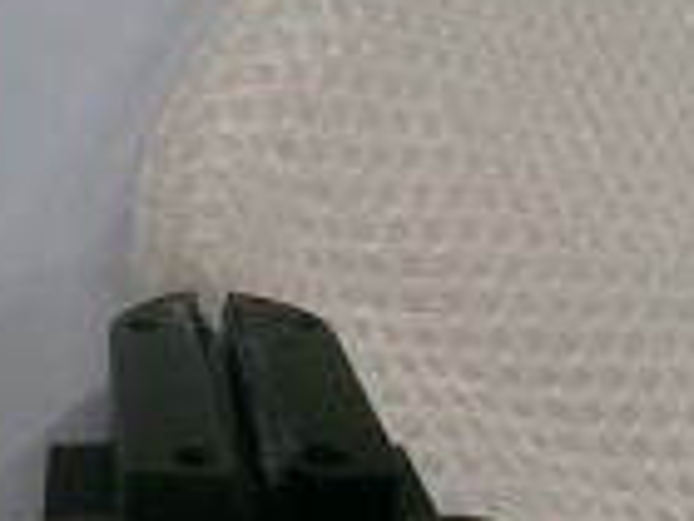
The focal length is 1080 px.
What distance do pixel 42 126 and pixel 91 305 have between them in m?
0.03

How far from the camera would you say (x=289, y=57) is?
13.7 centimetres

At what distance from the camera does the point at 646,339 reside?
162 mm

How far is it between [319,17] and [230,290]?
0.04 m

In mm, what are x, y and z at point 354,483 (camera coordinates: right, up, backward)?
(0, -16, -80)

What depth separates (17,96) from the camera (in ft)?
0.43

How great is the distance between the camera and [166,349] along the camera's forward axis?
0.320 ft

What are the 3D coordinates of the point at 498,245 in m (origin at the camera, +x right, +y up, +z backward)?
(0.019, 0.002, -0.150)

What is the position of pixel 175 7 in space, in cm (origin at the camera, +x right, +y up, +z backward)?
(-2.2, 3.2, -13.8)

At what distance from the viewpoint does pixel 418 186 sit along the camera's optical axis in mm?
145

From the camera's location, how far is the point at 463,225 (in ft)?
0.48

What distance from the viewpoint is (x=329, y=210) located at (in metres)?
0.14

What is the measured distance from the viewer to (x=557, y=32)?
6.80 inches

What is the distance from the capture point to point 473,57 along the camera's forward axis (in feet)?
0.52

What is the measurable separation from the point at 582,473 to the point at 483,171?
4.3 centimetres

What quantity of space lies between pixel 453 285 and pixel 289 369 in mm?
53

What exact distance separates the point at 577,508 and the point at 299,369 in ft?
0.23
